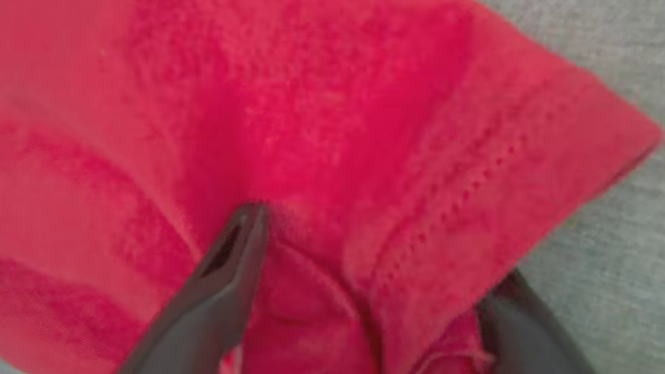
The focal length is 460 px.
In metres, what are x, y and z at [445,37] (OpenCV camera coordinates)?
(0.020, -0.027, 0.081)

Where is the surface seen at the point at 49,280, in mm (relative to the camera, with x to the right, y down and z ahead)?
(-88, 29, 141)

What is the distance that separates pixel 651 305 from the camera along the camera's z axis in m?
0.083

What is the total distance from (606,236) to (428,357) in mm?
40

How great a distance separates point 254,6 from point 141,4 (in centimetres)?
2.6

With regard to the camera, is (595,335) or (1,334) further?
(1,334)

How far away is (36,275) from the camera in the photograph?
14.3 cm

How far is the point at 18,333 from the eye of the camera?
0.151 meters

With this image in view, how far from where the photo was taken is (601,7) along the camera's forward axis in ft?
0.247

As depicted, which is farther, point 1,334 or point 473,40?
point 1,334

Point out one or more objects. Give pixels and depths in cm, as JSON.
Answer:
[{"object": "garment", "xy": [210, 75], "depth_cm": 10.0}]

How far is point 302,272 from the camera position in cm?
10.0

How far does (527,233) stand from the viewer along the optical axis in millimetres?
76

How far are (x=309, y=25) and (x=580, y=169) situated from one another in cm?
5.7

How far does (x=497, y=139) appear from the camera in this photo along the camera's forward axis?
78 mm

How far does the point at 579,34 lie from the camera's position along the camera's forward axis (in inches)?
3.04

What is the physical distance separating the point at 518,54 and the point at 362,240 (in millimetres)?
46
